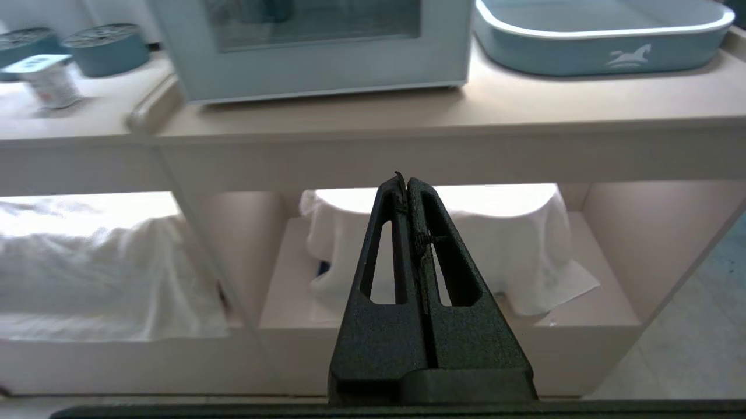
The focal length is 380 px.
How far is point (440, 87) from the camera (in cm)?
53.9
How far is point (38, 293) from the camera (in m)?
0.878
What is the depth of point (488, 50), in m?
0.603
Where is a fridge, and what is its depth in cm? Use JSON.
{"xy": [327, 70], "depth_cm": 49.4}
